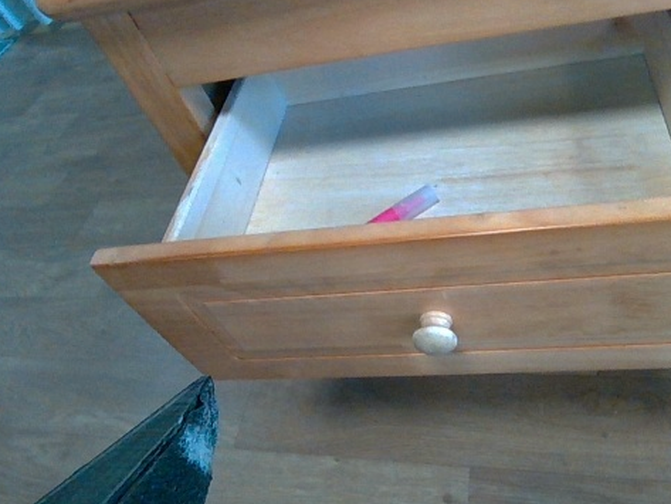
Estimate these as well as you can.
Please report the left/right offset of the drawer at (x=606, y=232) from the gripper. right 8.8 cm
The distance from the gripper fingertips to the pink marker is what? 34.4 cm
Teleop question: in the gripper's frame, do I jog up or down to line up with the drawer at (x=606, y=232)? down
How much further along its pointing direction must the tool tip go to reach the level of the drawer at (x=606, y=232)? 15.0 cm
